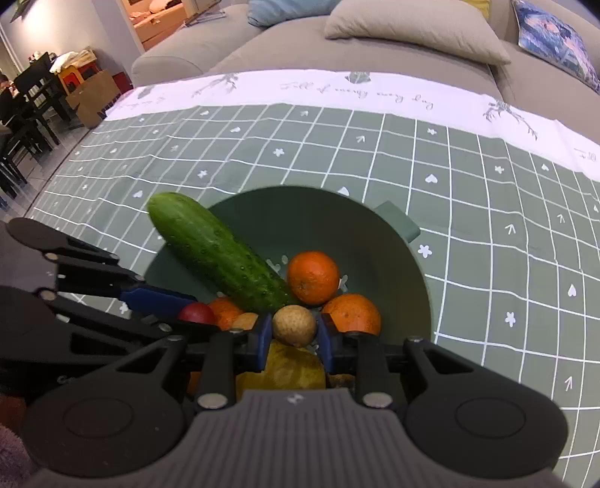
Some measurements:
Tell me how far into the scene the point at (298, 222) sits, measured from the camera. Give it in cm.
21.9

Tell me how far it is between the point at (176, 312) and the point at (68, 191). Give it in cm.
49.4

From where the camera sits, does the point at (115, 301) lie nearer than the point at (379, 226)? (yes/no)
no

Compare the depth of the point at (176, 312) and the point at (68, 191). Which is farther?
point at (68, 191)

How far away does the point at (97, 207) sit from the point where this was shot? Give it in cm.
36.3

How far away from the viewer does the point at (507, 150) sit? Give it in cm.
29.6

